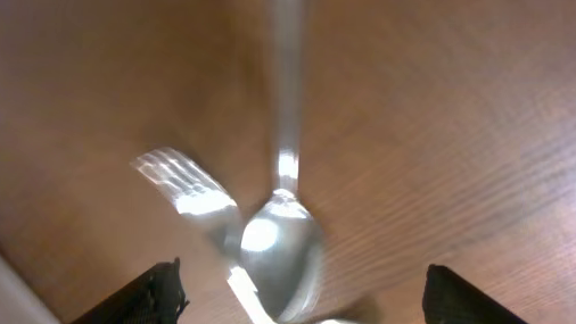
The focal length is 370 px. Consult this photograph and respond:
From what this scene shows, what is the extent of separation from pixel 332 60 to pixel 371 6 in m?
0.028

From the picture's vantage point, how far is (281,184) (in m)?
0.193

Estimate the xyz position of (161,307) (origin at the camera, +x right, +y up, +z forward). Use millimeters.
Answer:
(-29, -33, 86)

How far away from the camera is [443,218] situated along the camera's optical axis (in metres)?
0.179

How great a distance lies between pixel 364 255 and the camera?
7.72 inches

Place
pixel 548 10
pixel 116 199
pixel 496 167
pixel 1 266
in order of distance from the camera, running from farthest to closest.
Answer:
pixel 1 266 → pixel 116 199 → pixel 496 167 → pixel 548 10

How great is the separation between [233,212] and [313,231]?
0.045m

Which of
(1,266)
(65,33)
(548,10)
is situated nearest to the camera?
(548,10)

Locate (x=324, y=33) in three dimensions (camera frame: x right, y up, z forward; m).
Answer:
(0.017, 0.057, 0.162)

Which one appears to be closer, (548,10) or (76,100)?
(548,10)

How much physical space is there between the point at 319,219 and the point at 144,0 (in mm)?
139

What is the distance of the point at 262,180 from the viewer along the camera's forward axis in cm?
19.4

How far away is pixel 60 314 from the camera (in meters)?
0.267

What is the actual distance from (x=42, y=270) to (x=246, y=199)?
0.533 feet

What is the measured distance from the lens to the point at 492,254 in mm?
180

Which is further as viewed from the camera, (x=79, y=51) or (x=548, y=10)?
(x=79, y=51)

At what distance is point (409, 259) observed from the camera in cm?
19.1

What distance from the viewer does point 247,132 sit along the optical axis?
0.187m

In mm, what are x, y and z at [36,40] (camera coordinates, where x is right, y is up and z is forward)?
(-133, 65, 196)

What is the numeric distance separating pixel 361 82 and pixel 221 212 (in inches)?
4.07

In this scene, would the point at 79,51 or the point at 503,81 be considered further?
the point at 79,51

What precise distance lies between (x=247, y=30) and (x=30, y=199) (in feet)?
0.589

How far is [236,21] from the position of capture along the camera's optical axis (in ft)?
0.554
